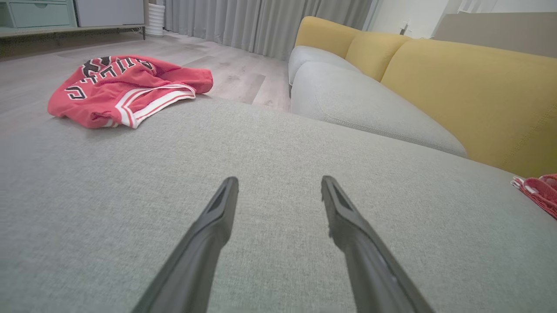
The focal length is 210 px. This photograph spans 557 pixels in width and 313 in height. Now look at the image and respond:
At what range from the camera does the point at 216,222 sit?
76 mm

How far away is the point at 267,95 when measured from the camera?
172.5 centimetres

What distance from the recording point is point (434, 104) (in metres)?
0.965

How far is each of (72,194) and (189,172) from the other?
0.324 feet

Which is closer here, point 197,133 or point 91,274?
point 91,274

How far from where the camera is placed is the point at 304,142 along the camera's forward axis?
0.332m

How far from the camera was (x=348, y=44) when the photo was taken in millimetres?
2494

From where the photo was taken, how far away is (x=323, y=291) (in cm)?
16.3

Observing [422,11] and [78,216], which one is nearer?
[78,216]

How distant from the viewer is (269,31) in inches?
129.00

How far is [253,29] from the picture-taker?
3.271 meters

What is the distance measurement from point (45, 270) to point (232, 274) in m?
0.126

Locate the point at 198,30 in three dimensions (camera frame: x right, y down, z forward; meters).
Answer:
(-1.264, -2.150, 3.309)

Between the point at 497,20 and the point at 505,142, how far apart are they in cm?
93.4

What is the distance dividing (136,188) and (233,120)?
191 mm

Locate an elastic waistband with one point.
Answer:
(542, 193)

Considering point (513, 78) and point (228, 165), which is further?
point (513, 78)

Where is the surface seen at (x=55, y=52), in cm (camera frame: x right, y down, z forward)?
(-164.4, -84.3, 146.5)
